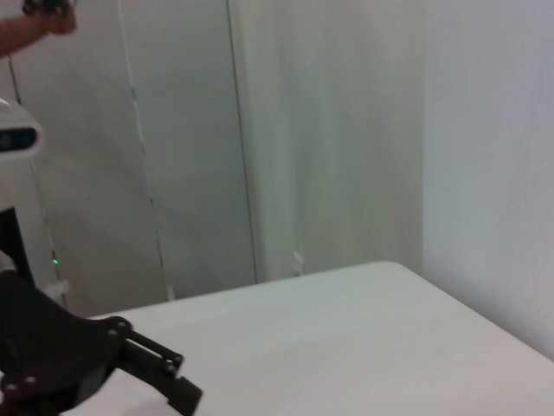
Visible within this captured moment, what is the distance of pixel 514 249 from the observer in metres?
0.57

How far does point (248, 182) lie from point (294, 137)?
492mm

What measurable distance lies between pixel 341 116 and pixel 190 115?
0.79 meters

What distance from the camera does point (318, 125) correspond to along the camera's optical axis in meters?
1.05

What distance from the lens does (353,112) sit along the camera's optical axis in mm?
903

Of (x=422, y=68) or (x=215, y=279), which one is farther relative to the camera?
(x=215, y=279)

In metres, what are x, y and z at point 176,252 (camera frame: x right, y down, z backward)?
(-0.357, 0.145, -1.754)

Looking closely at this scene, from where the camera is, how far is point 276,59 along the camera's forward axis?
121.5 cm

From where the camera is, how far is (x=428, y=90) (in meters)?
0.67

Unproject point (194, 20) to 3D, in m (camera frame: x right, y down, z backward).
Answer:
(-0.260, -0.556, -1.553)

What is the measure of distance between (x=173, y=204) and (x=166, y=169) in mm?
119

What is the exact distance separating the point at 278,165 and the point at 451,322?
0.79 meters

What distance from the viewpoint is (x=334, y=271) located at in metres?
0.76

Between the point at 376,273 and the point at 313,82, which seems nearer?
the point at 376,273

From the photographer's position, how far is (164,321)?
64.2 cm

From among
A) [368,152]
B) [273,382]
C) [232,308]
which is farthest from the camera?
[368,152]

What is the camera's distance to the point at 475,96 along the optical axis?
1.924ft

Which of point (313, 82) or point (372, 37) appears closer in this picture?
point (372, 37)

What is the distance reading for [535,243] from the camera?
540mm

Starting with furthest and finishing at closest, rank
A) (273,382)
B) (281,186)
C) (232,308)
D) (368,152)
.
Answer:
(281,186)
(368,152)
(232,308)
(273,382)

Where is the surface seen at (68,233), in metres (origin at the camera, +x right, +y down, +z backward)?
(-0.685, 0.078, -1.691)

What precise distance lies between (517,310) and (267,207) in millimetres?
965

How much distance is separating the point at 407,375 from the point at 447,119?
12.17 inches
